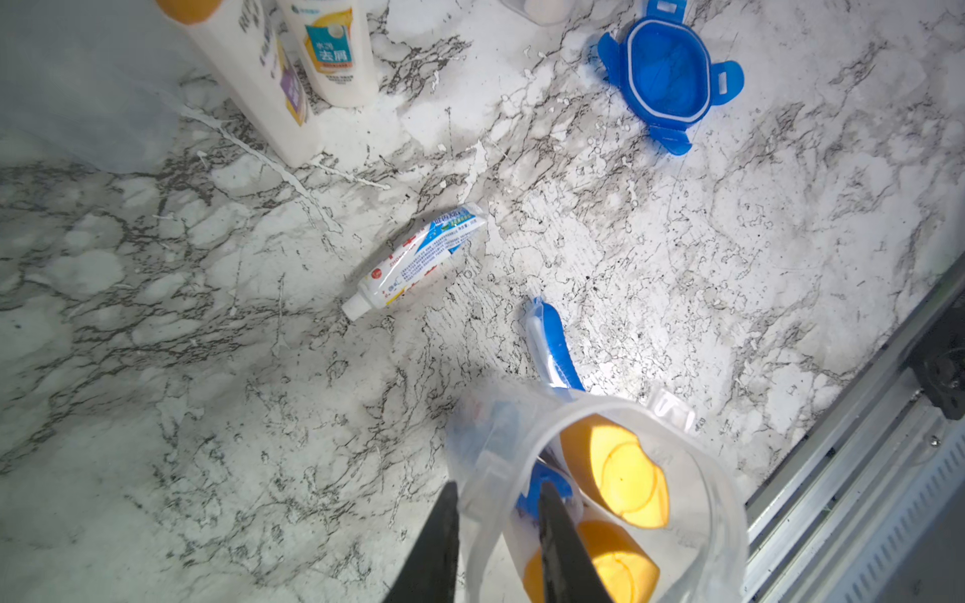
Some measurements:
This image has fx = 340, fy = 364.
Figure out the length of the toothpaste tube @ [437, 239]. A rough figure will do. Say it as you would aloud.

Nine centimetres.

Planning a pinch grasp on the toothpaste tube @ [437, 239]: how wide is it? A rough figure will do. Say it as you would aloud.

Two centimetres.

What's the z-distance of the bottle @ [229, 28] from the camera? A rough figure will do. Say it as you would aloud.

Eleven centimetres.

